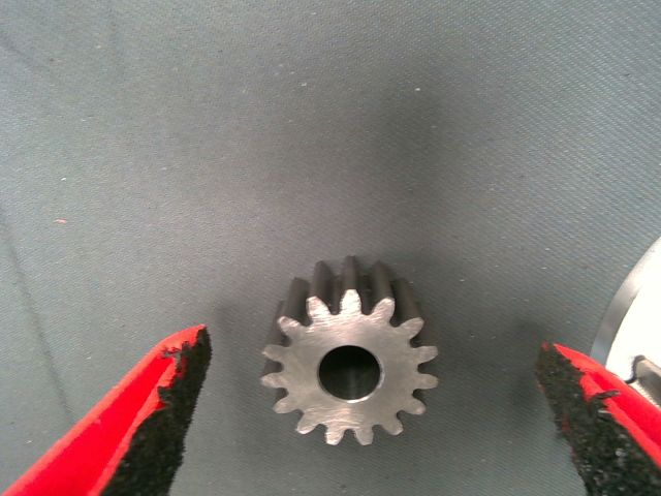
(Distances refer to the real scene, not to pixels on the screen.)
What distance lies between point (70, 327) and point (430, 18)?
0.13 metres

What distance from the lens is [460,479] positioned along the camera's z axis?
13.7 centimetres

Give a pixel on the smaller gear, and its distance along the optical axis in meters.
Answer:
(350, 368), 0.105 meters

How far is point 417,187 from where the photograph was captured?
107 millimetres

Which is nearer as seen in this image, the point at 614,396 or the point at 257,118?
the point at 614,396

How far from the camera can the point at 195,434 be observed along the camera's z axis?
5.18 inches

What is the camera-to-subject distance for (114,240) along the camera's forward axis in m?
0.11

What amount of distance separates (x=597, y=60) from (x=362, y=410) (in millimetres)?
104

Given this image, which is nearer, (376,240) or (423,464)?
(376,240)

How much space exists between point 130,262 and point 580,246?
0.13m

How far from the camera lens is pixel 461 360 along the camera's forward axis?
122 millimetres

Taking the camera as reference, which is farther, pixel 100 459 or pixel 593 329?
pixel 593 329

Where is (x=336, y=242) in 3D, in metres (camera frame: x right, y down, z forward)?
(0.000, -0.003, 0.111)

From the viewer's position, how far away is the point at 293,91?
0.10m

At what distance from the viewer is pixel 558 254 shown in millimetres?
112

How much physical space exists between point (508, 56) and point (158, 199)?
9.7 centimetres

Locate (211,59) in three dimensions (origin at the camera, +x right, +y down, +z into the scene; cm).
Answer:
(-3.1, -4.7, 9.8)

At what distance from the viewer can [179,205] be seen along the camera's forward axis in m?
0.11
